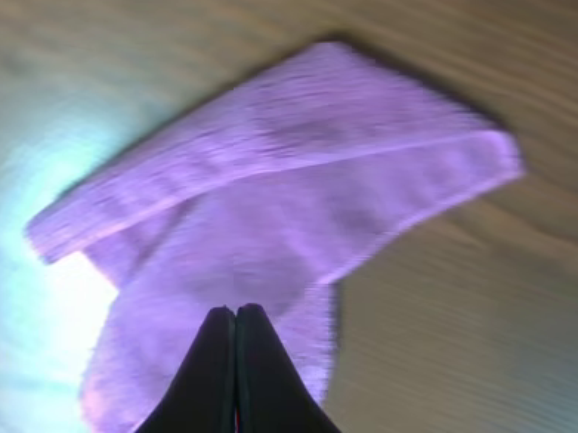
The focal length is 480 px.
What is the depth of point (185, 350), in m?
0.263
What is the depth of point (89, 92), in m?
0.262
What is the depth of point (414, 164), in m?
0.251
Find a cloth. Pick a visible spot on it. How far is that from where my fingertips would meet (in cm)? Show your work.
Where the fingertips would meet: pixel (228, 341), depth ≈ 9.5 cm
Cloth: pixel (238, 212), depth ≈ 25.6 cm
Ahead = object depth − fingertip depth = 25.6 − 9.5 = 16.1 cm
Right of the fingertips ≈ 0.5 cm
Down from the fingertips ≈ -1.0 cm
Distance = √(ahead² + right² + down²) = √(16.1² + 0.5² + (-1.0)²) = 16.1 cm
